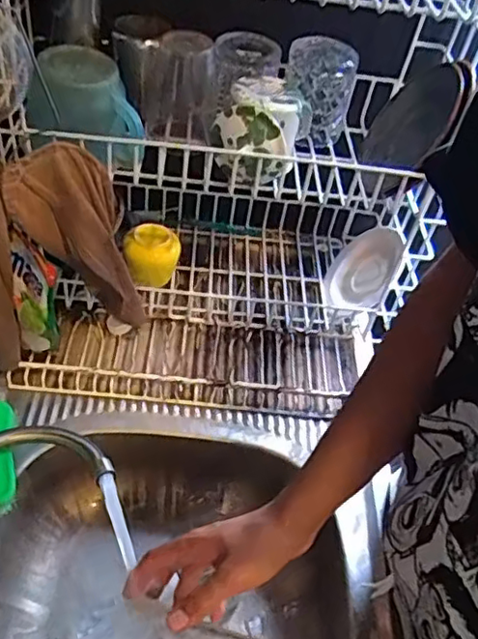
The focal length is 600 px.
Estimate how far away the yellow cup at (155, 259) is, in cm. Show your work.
Opposite edges: (151, 222), (151, 288)
Actual span ≈ 8.8 cm
Span in pixels = 288 - 222 = 66 px
Depth = focal length * actual span / span in pixels = 600 * 8.8 / 66 = 80.0 cm
